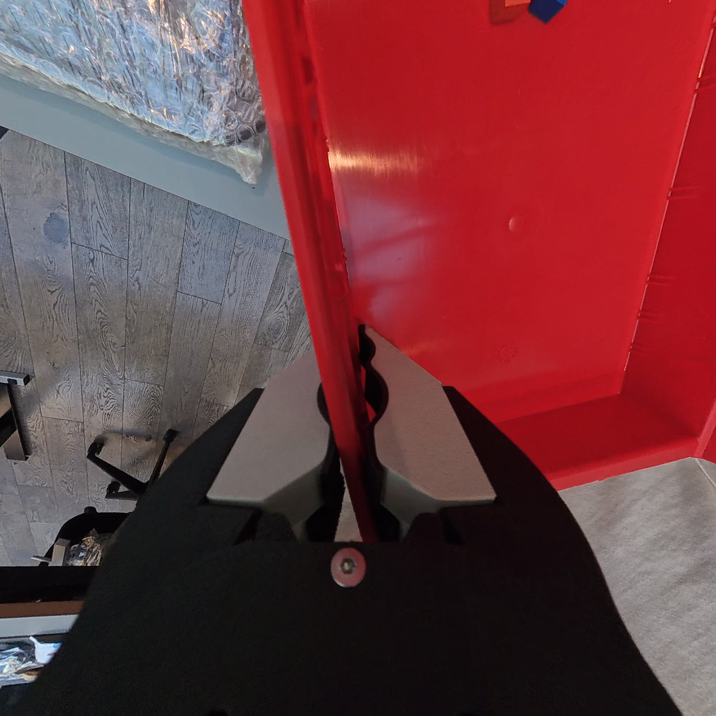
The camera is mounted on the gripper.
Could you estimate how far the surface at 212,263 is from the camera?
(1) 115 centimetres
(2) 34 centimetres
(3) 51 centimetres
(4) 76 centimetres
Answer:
1
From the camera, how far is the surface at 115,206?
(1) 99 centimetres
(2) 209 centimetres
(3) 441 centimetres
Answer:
1
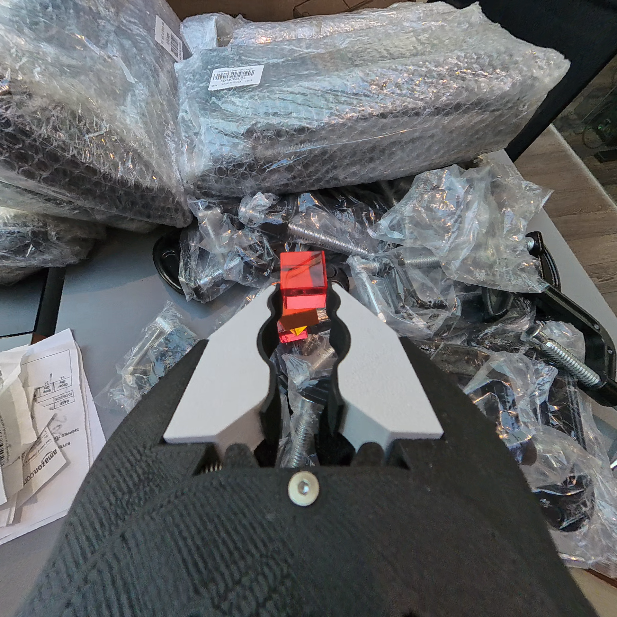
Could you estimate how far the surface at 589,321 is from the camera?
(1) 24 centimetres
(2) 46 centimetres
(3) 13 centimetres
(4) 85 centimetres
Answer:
1
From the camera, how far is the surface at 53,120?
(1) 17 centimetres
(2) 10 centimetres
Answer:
1
